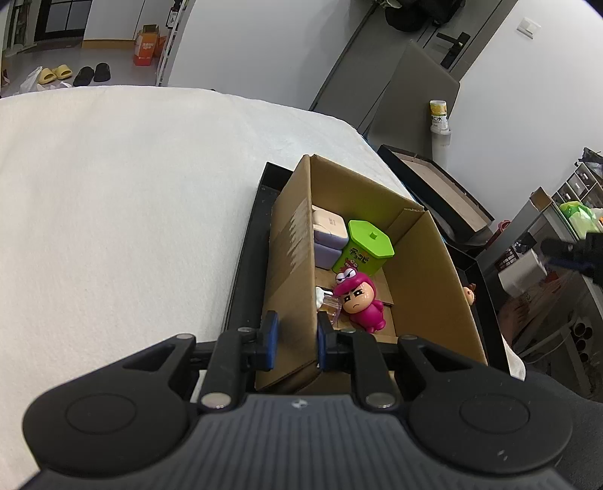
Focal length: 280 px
[request] If the robot picked up the black tray at pixel [245, 305], would it need to carry it left or right to reach the green-lidded carton at pixel [367, 250]?
[reply] Right
[request] Moving the black tray at pixel [245, 305] horizontally to reach the pink figurine at pixel [357, 291]: right or left?
[reply] Right
[request] Is the pink figurine at pixel [357, 291] over 2 cm wide? Reply YES or NO.
[reply] YES
[request] How must the cardboard box at pixel [419, 286] translate in the camera frame (left/right, up/down, forward/back) to arrive where the green-lidded carton at pixel [367, 250] is? In cm, please.
[reply] 5.8 cm left; 3.6 cm up; 0.4 cm back
